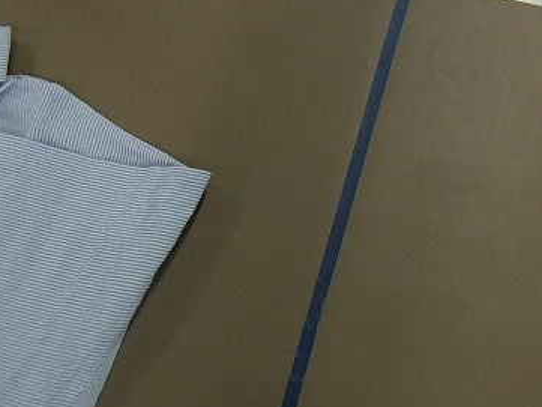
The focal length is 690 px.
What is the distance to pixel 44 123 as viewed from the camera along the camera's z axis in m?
0.546

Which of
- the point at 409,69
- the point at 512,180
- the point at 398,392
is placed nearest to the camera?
the point at 398,392

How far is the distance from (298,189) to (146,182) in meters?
0.111

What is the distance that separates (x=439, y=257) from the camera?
48.6 cm

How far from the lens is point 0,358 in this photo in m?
0.490

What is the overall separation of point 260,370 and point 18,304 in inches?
7.04

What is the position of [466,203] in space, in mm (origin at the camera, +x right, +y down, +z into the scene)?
(141, 0, 495)

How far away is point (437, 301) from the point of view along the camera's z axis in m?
0.477

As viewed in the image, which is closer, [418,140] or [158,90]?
[418,140]

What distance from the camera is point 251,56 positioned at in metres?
0.546

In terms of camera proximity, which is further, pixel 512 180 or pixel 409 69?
pixel 409 69

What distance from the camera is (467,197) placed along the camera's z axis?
0.496m

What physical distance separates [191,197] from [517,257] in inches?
9.25

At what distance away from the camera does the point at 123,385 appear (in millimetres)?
483

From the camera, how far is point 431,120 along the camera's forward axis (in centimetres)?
51.6

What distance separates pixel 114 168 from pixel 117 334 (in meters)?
0.125

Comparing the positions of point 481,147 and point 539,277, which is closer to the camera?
point 539,277

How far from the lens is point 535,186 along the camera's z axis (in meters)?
0.493

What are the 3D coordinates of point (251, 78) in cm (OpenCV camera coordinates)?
(-1.5, -9.6, 54.1)

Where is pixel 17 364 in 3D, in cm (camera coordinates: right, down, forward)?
(-17.4, 11.1, 48.7)

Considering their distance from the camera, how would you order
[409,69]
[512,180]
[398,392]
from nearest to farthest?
[398,392] → [512,180] → [409,69]

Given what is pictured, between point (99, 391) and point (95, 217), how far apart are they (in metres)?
0.126

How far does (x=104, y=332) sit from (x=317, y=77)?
244mm
